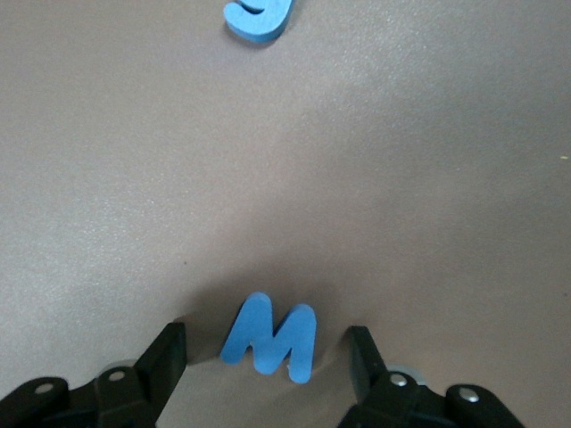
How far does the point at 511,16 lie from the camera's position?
0.428 ft

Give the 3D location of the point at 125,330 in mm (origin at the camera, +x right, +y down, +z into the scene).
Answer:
(-70, 48, 147)

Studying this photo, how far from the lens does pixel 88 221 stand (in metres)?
0.14

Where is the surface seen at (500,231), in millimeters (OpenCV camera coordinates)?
(86, 6, 139)

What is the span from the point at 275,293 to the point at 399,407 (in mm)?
64

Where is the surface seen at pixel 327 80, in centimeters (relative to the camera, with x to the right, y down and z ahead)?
(1.5, -5.4, 13.5)

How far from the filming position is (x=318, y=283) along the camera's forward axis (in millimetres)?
143

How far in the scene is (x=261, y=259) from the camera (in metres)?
0.14

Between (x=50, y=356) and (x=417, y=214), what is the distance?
0.552 feet

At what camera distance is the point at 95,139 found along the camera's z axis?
0.14 meters

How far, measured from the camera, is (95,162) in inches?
5.51

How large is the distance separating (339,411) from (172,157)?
0.423ft

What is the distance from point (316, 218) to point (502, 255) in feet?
0.26

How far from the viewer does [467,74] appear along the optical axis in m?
0.13

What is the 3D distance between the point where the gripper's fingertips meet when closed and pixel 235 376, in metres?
0.02

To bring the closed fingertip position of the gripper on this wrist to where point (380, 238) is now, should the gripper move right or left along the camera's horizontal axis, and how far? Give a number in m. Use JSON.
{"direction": "right", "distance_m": 0.048}

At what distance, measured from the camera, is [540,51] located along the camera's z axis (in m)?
0.13

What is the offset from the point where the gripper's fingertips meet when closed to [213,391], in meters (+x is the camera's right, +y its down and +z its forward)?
(-0.022, 0.014, -0.015)

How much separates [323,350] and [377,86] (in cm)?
11.0

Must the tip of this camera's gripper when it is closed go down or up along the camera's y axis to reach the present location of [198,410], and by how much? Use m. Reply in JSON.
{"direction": "down", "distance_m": 0.023}

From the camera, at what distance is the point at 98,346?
14.8cm

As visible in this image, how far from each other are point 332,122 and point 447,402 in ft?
0.34
